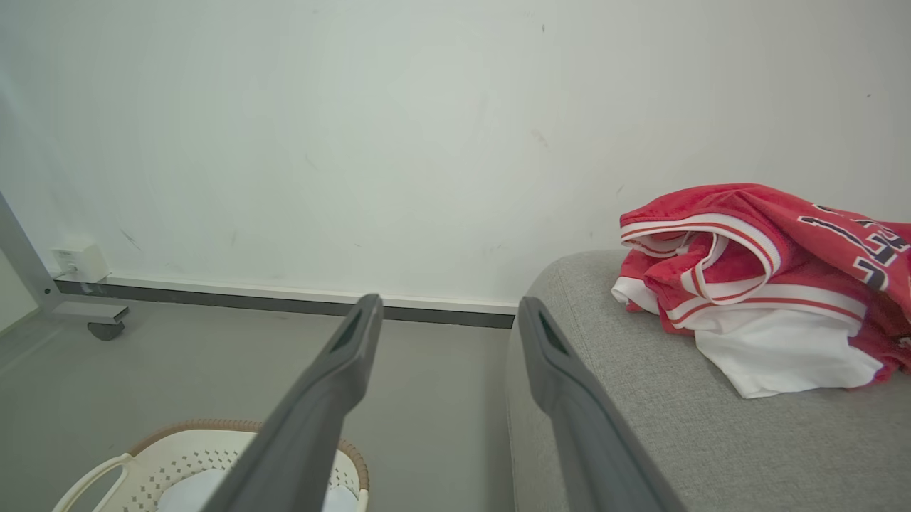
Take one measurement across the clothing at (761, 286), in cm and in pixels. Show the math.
Physical size: about 15.6 cm
Endpoints: (761, 185), (761, 397)
Size in the image = 397 - 185 = 212 px
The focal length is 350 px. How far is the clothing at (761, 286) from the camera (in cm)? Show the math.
Depth = focal length * physical size / size in the image = 350 * 15.6 / 212 = 25.8 cm
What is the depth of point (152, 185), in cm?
70.8
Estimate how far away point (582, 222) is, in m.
0.677
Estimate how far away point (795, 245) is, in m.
0.231
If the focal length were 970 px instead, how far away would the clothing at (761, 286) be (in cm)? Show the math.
Depth = focal length * physical size / size in the image = 970 * 15.6 / 212 = 71.4 cm
